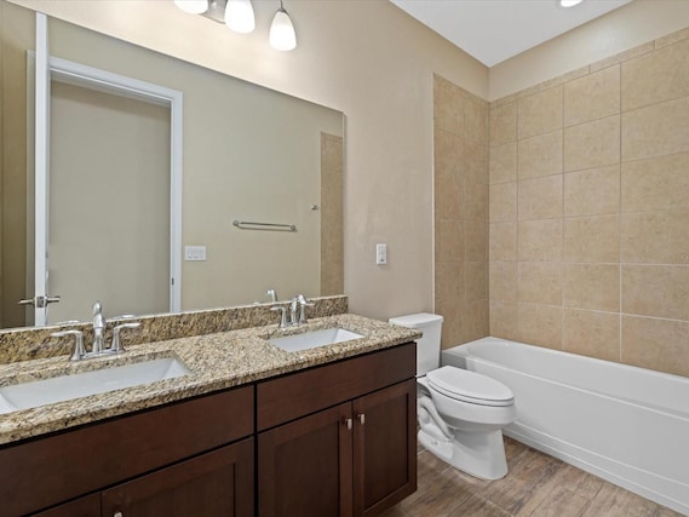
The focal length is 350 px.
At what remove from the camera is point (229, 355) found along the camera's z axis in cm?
116

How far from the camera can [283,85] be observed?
1.72 meters

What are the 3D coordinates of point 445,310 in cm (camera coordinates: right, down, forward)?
(73, 38, 255)

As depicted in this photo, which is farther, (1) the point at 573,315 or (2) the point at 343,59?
(1) the point at 573,315

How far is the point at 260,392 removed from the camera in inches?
40.9

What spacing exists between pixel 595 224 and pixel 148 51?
8.92ft

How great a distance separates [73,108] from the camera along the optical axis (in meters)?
1.20

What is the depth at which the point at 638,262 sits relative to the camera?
2187 mm

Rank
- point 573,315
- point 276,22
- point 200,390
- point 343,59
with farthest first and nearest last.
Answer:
point 573,315, point 343,59, point 276,22, point 200,390

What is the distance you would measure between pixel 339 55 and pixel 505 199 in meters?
1.74

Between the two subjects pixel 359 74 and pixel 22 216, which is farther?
pixel 359 74

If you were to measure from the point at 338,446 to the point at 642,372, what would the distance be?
6.58ft

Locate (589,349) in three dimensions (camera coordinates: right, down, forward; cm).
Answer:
(167, 62, 241)

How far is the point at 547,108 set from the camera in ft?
8.50

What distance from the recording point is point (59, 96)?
1.17 m

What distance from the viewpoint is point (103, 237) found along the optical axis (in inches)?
49.3

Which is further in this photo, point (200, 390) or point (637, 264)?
point (637, 264)

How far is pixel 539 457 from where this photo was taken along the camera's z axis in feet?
6.67

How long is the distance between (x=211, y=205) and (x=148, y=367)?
2.30 feet

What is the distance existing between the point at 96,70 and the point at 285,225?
3.07 feet

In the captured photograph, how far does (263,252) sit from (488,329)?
2.15 metres

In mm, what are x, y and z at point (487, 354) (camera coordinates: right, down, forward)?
(1107, 743, 2724)

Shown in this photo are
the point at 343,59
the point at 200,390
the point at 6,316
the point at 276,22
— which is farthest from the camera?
the point at 343,59
